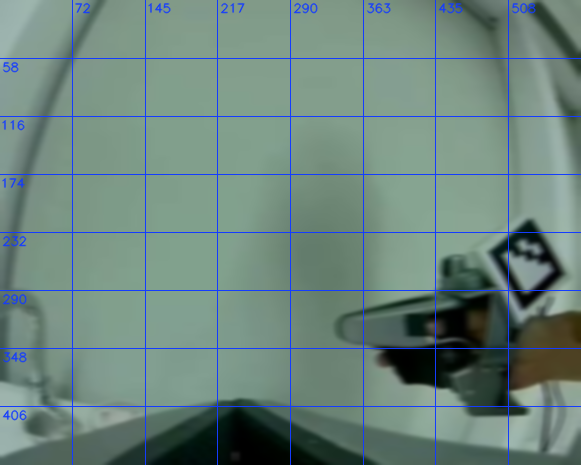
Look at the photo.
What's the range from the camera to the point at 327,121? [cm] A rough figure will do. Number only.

62

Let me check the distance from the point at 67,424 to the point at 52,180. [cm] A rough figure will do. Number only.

50

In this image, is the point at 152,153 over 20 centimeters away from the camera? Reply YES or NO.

YES

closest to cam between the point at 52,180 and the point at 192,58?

point at 52,180

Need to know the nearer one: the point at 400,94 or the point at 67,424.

point at 67,424

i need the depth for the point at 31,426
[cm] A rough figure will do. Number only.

14

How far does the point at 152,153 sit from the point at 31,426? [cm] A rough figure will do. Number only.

52

